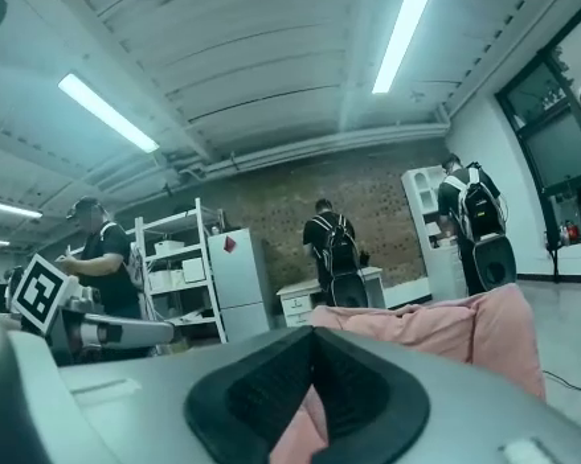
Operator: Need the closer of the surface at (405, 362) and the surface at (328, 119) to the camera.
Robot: the surface at (405, 362)
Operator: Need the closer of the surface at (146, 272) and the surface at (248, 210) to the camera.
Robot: the surface at (146, 272)
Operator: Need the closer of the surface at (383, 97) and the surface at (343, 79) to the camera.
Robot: the surface at (343, 79)
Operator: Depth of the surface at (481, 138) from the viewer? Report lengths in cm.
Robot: about 184 centimeters
